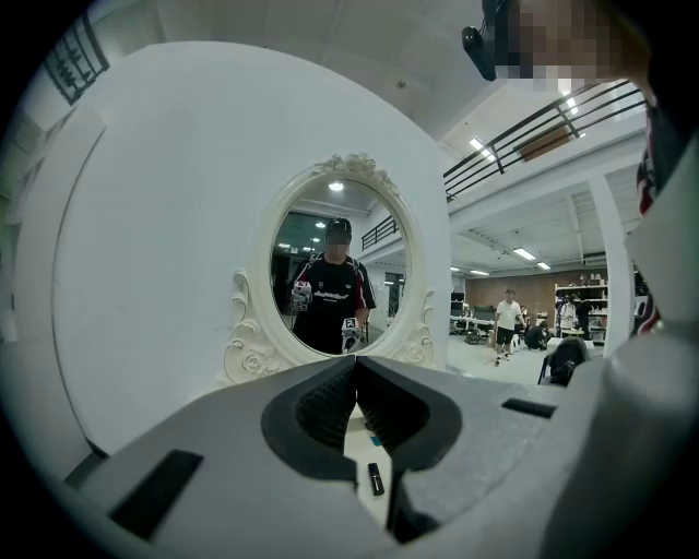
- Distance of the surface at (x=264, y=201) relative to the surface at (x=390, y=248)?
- 0.424m
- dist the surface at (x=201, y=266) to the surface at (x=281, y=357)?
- 0.329m
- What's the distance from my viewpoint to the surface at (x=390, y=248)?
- 0.565m
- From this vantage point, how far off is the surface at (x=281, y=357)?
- 0.393m
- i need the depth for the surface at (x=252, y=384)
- 0.067m
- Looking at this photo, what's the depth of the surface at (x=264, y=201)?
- 0.402m
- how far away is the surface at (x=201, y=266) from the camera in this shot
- 0.357m
